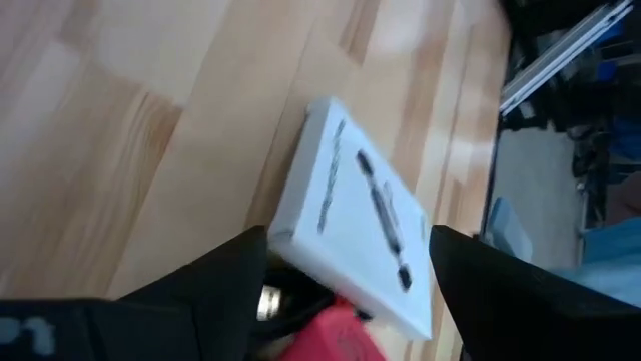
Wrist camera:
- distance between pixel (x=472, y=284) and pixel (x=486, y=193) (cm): 30.9
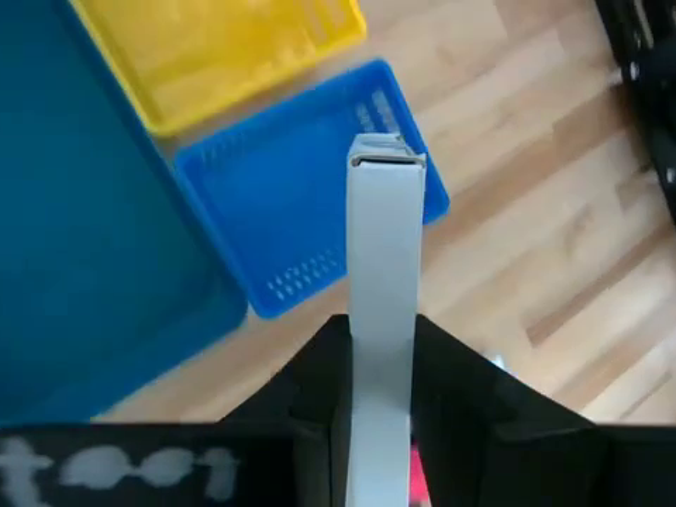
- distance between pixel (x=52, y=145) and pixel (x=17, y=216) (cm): 4.9
